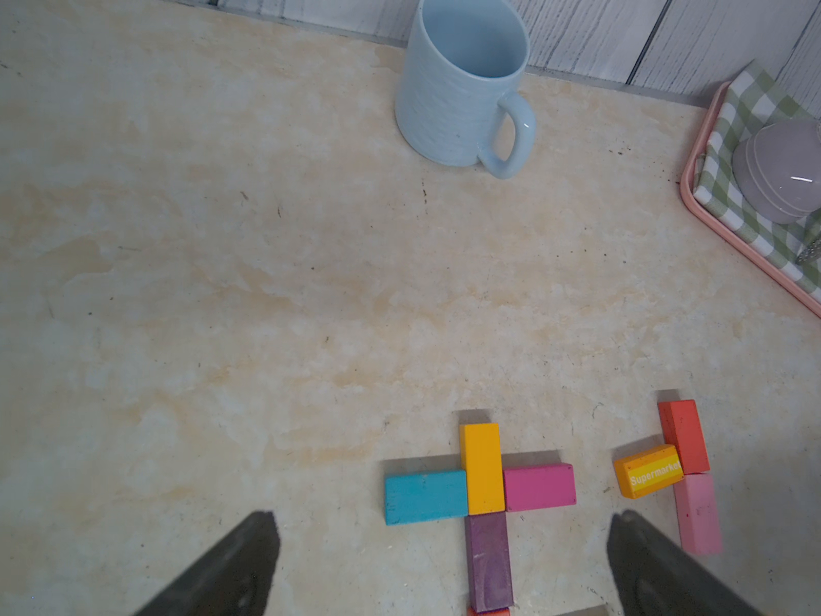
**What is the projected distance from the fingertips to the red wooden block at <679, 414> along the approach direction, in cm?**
18.1cm along the approach axis.

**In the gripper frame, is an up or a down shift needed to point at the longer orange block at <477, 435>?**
In the gripper frame, pointing straight at the longer orange block at <477, 435> requires the gripper to move down.

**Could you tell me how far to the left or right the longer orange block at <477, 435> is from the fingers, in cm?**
Estimate: 3.6cm right.

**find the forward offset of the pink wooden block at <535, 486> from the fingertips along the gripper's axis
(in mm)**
121mm from the fingertips.

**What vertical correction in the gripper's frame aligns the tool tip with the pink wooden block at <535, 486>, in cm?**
The up/down offset of the pink wooden block at <535, 486> from the tool axis, in gripper coordinates, is 13.7cm down.

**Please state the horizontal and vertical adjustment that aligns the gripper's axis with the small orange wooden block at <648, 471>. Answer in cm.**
In the gripper's frame, pointing the fingers straight at the small orange wooden block at <648, 471> calls for a shift of 18.4cm right and 14.8cm down.

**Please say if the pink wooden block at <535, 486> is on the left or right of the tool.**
Going by the photo, right.

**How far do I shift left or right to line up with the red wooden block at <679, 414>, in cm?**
Roughly 22.5cm right for the red wooden block at <679, 414>.

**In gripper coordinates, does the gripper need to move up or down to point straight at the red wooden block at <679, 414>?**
To aim directly at the red wooden block at <679, 414>, the end effector must shift, in its own frame, down.

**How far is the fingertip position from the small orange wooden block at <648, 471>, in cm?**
The small orange wooden block at <648, 471> is 27.7cm away.

